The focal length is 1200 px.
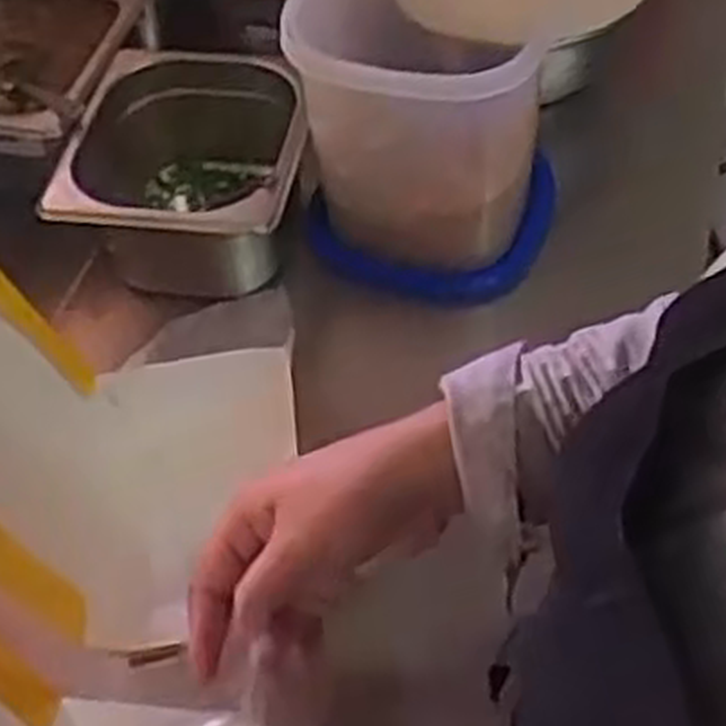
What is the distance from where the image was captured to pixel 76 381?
695 mm

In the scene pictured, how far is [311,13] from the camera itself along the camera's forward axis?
72.6cm

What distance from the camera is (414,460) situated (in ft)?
1.801

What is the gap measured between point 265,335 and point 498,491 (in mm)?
229

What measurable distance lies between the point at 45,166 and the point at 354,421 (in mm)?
313

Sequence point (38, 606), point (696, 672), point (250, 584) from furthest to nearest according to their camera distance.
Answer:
point (38, 606)
point (250, 584)
point (696, 672)

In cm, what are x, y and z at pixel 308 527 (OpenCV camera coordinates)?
(-2.4, 7.3, 54.3)

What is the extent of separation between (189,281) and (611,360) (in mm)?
372

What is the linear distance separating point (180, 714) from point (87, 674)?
5.0cm

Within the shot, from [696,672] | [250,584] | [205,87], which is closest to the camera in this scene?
[696,672]

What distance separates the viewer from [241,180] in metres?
0.903

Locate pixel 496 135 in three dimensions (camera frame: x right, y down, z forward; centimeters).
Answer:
(8.4, -14.3, 74.1)

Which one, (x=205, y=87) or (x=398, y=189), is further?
(x=205, y=87)

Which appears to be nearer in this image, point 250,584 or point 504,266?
point 250,584

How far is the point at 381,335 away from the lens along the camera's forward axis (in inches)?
37.50

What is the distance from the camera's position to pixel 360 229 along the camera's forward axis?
0.804 meters

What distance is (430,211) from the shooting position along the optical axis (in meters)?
0.773

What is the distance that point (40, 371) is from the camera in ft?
2.162

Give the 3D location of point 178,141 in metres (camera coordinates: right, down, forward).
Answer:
(-0.136, -0.164, 0.874)

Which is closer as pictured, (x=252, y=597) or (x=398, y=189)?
(x=252, y=597)

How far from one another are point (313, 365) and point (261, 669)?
0.397 metres

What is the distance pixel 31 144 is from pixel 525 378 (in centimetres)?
44.4

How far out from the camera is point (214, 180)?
90.0 cm
